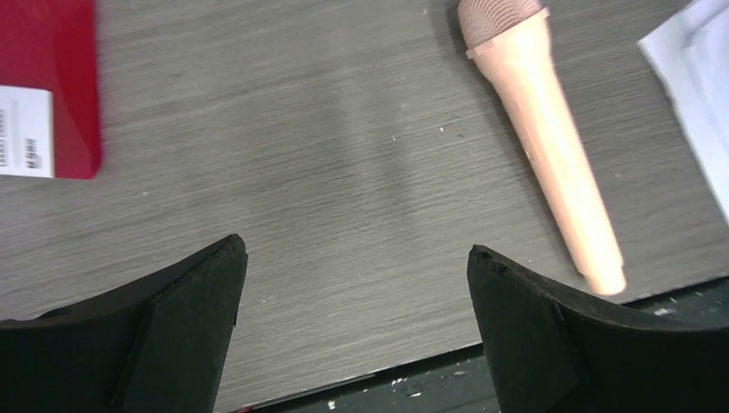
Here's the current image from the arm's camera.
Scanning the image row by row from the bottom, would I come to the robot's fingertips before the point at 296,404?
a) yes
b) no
b)
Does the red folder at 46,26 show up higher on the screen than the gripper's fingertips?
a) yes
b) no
a)
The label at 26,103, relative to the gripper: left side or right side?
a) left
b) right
a)
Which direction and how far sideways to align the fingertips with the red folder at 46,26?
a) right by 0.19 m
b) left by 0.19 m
b)
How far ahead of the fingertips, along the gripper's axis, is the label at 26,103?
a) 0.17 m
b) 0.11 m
b)
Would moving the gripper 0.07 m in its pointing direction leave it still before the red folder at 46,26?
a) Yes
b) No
a)
